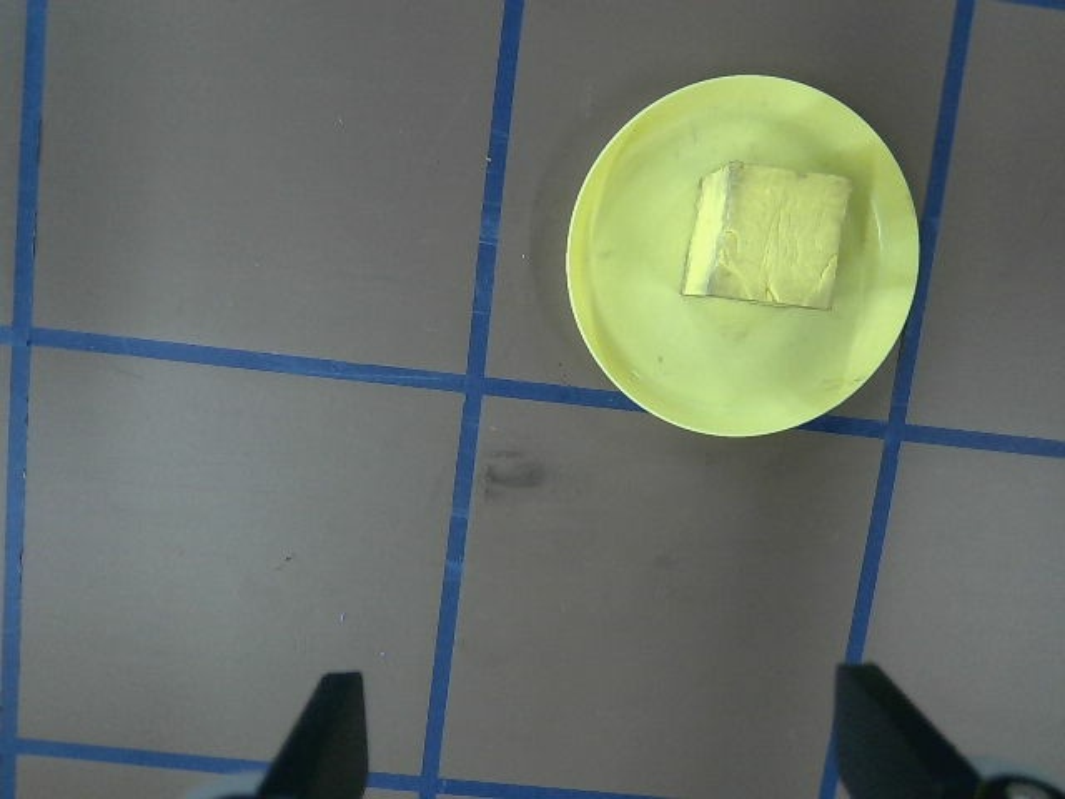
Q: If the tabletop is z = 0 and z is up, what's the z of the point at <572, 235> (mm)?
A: 16 mm.
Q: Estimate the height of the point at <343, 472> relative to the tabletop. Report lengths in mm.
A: 0 mm.
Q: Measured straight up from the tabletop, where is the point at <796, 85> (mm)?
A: 16 mm.
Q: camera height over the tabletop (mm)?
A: 419 mm.
